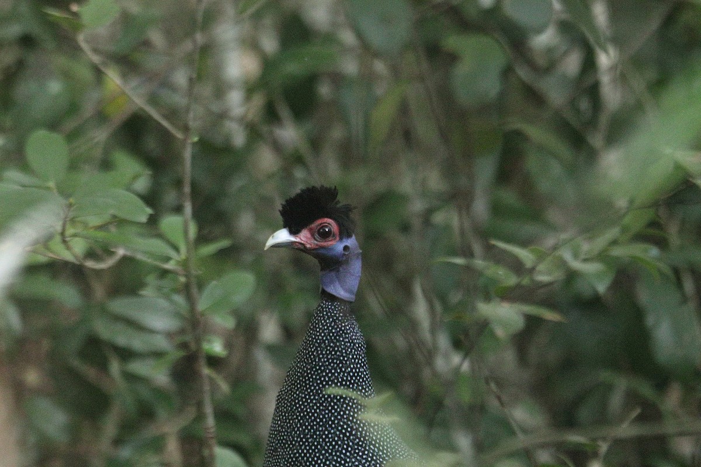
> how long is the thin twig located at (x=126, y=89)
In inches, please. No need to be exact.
about 5 in
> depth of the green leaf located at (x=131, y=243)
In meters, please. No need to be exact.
about 0.91 m
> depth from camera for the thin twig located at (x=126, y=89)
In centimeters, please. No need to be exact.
about 110 cm
